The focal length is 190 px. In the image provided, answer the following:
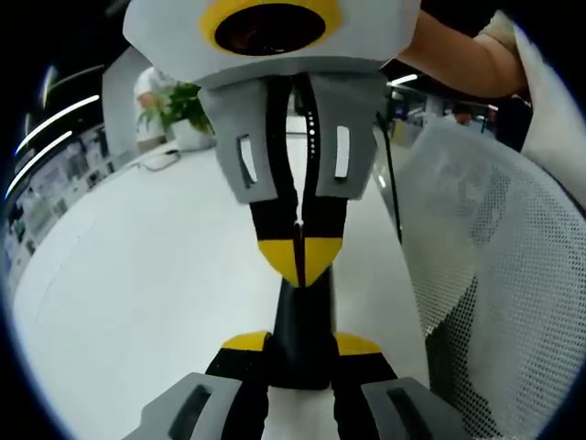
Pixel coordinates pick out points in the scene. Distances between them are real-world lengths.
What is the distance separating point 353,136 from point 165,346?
195mm

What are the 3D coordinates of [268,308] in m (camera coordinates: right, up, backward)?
(-0.027, -0.058, -0.147)

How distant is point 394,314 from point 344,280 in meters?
0.054

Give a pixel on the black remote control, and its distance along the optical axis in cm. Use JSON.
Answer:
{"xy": [300, 335], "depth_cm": 11.6}

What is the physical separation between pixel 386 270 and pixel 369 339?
0.074 meters

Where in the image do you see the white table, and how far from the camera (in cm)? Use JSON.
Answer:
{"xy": [137, 275], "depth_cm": 16.1}

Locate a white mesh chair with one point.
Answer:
[494,275]

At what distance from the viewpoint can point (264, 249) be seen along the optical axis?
11.3cm

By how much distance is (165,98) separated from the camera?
432 mm

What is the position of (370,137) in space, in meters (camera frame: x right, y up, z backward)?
(0.032, 0.046, -0.079)

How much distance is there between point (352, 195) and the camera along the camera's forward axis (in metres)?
0.095

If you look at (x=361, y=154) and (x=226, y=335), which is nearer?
(x=361, y=154)

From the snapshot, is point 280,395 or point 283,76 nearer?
point 283,76

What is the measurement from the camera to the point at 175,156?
0.568 meters

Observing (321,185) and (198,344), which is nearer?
(321,185)

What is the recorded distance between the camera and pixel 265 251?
4.47 inches

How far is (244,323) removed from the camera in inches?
5.34

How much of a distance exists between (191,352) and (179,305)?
0.048m

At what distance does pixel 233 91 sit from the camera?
6.4 centimetres

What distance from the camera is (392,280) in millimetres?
164
